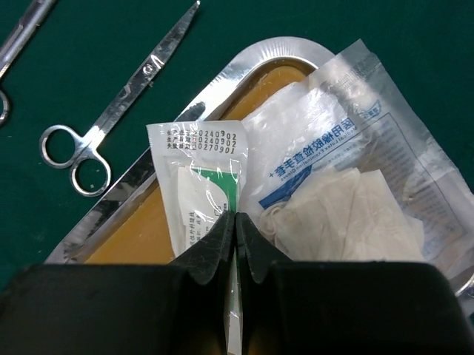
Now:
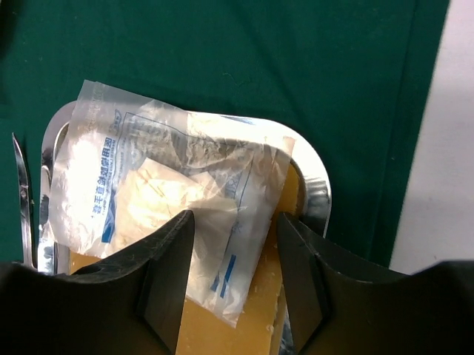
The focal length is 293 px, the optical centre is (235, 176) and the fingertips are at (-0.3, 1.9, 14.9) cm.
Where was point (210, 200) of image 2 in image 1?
[412, 251]
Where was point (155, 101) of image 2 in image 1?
[421, 124]
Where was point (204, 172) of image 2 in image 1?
[416, 219]
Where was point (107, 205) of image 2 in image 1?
[293, 174]
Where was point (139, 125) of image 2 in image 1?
[392, 134]
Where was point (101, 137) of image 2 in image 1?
[343, 114]
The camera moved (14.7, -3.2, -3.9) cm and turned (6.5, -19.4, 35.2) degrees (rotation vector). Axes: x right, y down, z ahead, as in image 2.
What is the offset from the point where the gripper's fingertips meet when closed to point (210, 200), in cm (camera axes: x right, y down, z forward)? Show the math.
Same point in image 1: (412, 251)
Lens distortion: small
Without the rotation = (412, 251) rotated by (-6.5, 19.4, -35.2) degrees = (620, 119)
Shift in x = 620 − 210 = 410 px
Pixels from centre = 620 − 235 = 385 px
Depth = (focal length × move right − pixels from centre × move ahead) / shift = (293 × 14.7 − 385 × (-3.9)) / 410 = (4307.1 − (-1501.5)) / 410 = 5808.6 / 410 = 14.2 cm
Right of the camera = (x − centre x) × depth / focal length = (210 − 235) × 14.2 / 293 = -1.2 cm
Down from the camera = (y − centre y) × depth / focal length = (200 − 176) × 14.2 / 293 = 1.2 cm
Offset = (right, down, depth) − fingertips = (-1.2, 1.2, 14.2) − (-0.3, 1.9, 14.9) = (-0.9, -0.7, -0.7) cm
Between the fingers? maybe
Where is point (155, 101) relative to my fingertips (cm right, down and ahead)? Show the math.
Same point in image 1: (421, 124)
Lens distortion: small
Without the rotation = (421, 124) rotated by (-6.5, 19.4, -35.2) degrees = (504, -11)
Shift in x = 504 − 155 = 349 px
Pixels from centre = 504 − 235 = 269 px
Depth = (focal length × move right − pixels from centre × move ahead) / shift = (293 × 14.7 − 269 × (-3.9)) / 349 = (4307.1 − (-1049.1)) / 349 = 5356.2 / 349 = 15.3 cm
Right of the camera = (x − centre x) × depth / focal length = (155 − 235) × 15.3 / 293 = -4.2 cm
Down from the camera = (y − centre y) × depth / focal length = (101 − 176) × 15.3 / 293 = -3.9 cm
Offset = (right, down, depth) − fingertips = (-4.2, -3.9, 15.3) − (-0.3, 1.9, 14.9) = (-3.9, -5.8, 0.4) cm
Between the fingers? no
